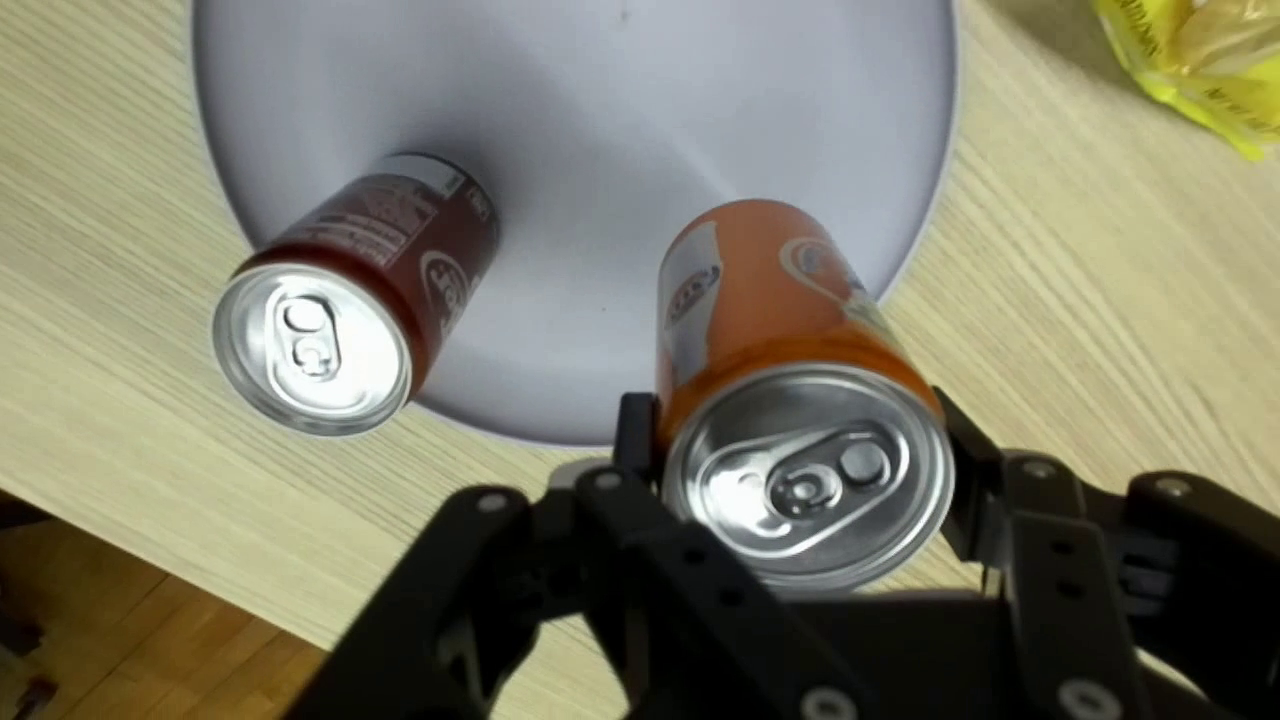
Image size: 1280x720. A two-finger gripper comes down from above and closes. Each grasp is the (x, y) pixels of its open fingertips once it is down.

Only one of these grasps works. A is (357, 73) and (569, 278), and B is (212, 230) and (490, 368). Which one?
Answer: B

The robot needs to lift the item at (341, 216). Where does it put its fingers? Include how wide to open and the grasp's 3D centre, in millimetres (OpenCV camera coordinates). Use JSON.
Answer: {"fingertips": [[240, 216], [463, 379]], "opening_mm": 78, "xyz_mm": [-87, -15, 221]}

